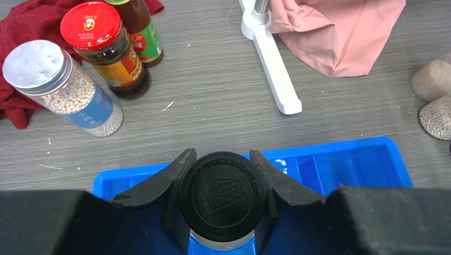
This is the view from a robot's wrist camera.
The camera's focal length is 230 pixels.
Depth-wise, along the approach, the red-capped jar at x=94, y=33 lies in front of the fingers by 160 millimeters.
Aligning the TCP with the bottle at x=144, y=28 requires a shift to the left.
Looking down the gripper's axis, the fingertips are behind the cloth at x=334, y=32 by 247 millimeters.
Measured from the fingertips, the silver-lidded shaker jar at x=42, y=71 is 199 millimeters away.
In the pointing direction, the distance still to close between the jaws and the bottle at x=144, y=28 is 233 millimeters.
To grasp the cloth at x=334, y=32, the jaws have to slide right.
